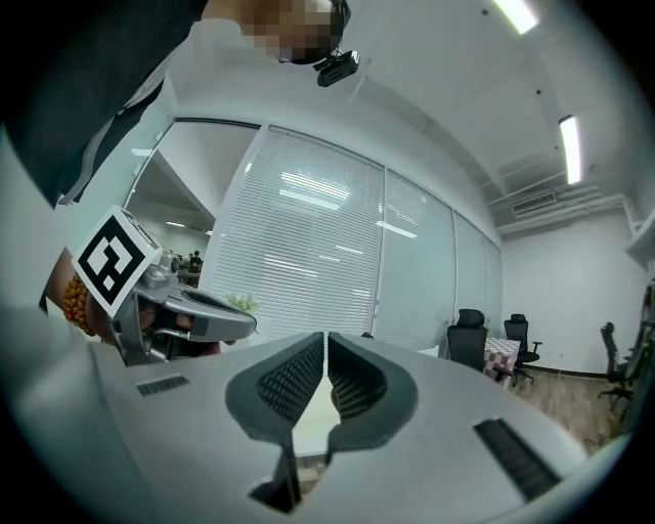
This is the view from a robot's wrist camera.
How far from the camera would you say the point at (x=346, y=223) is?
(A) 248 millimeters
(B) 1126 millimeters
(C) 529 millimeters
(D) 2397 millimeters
(B)
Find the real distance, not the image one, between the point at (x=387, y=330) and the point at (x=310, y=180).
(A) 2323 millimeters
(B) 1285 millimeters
(B)
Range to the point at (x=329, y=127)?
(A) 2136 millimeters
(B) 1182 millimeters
(B)
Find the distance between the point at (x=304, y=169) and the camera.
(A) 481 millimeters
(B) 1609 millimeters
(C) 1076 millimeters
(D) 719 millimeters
(C)
